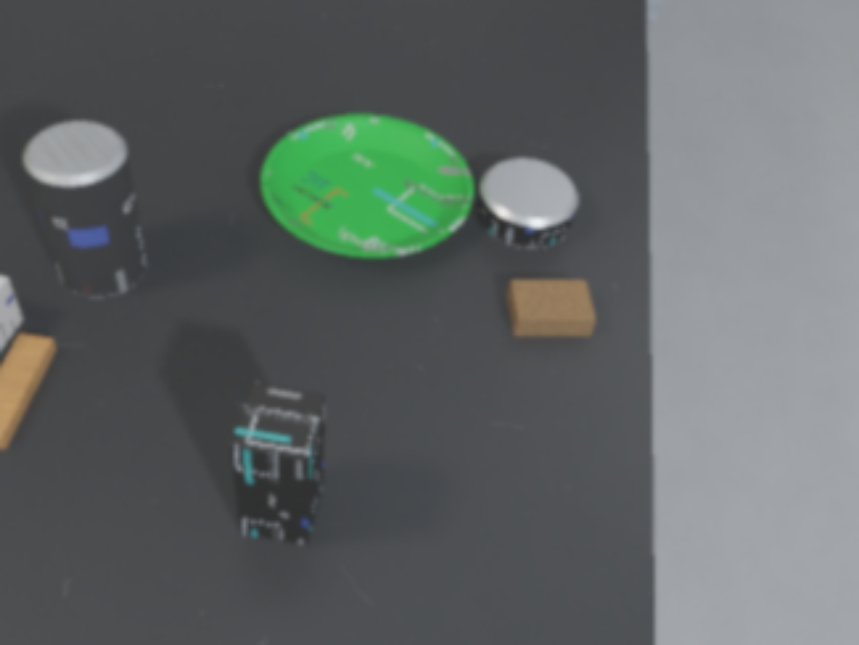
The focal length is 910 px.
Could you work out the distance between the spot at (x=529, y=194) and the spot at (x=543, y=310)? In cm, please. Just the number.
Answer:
11.9
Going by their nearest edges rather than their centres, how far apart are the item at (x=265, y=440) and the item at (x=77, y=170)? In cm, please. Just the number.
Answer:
19.3
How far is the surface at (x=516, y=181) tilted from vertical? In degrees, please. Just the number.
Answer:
90
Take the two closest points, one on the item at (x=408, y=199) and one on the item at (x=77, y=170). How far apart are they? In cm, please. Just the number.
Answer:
10.1
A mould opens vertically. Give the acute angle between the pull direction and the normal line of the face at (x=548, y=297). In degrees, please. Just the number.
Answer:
0
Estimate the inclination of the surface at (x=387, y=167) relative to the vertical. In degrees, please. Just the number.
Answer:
89
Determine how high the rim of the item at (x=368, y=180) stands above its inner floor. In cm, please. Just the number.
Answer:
1.9
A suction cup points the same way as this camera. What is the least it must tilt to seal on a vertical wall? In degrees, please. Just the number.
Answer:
50
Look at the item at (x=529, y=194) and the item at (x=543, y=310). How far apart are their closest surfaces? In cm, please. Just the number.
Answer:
5.1
